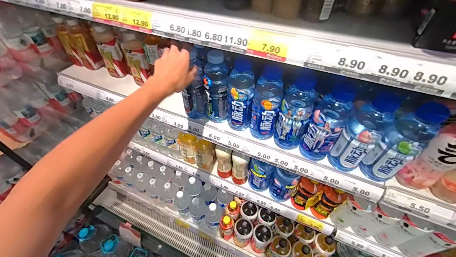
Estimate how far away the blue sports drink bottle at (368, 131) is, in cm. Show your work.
Edge pixels: (390, 92), (336, 168)
Actual size ≈ 20.3 cm
Size in the image = √((390 - 336)² + (168 - 92)²) = 93 px
Focal length ≈ 200 px
Depth = focal length × actual size / size in the image = 200 × 20.3 / 93 = 43.7 cm
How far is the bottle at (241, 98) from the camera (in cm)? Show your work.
Edge pixels: (242, 58), (241, 130)
Actual size ≈ 19.5 cm
Size in the image = √((242 - 241)² + (130 - 58)²) = 72 px
Depth = focal length × actual size / size in the image = 200 × 19.5 / 72 = 54.2 cm
